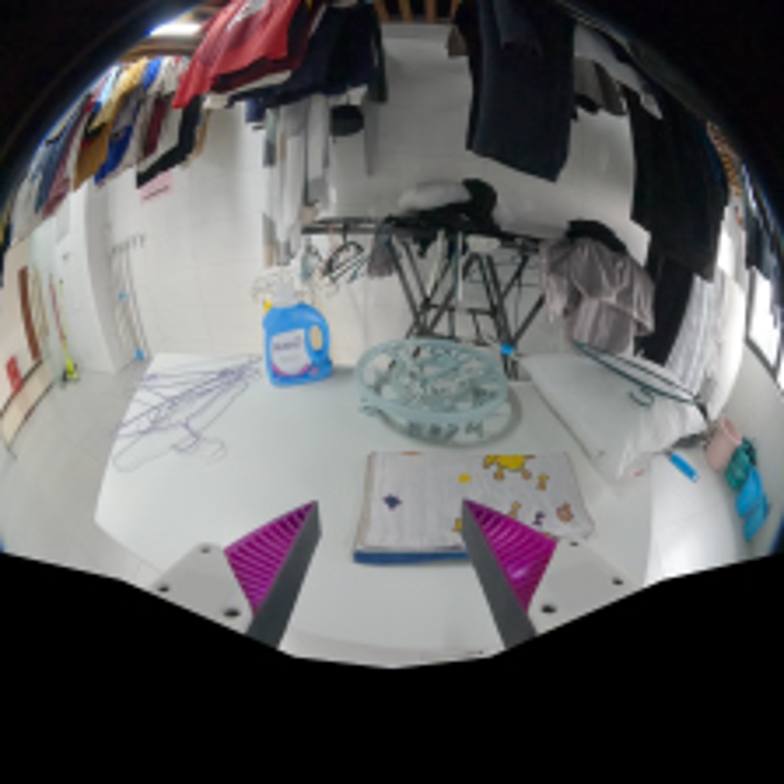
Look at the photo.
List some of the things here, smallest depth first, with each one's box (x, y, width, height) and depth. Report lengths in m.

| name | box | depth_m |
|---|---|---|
| white pillow | [522, 354, 185, 129] | 0.413 |
| blue detergent bottle | [262, 280, 70, 108] | 0.641 |
| gray shirt | [539, 238, 115, 116] | 0.913 |
| white pillow | [399, 182, 73, 28] | 1.122 |
| black folding drying rack | [301, 217, 241, 161] | 1.623 |

